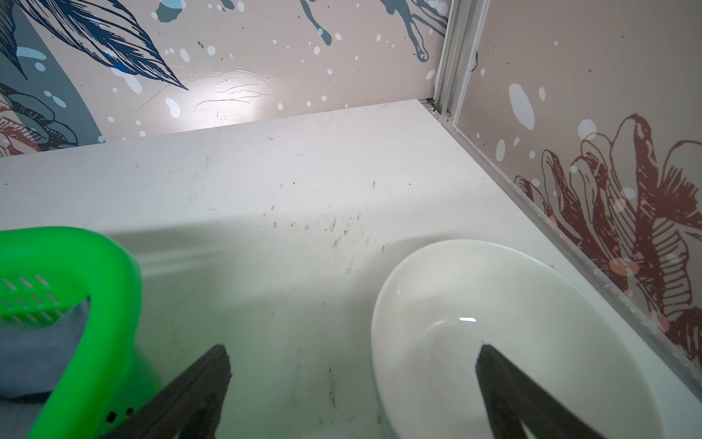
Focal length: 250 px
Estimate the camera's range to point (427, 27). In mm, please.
roughly 408 millimetres
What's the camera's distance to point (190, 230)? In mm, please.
roughly 240 millimetres
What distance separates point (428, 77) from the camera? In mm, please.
roughly 459 millimetres
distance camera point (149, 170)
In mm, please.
roughly 304 millimetres
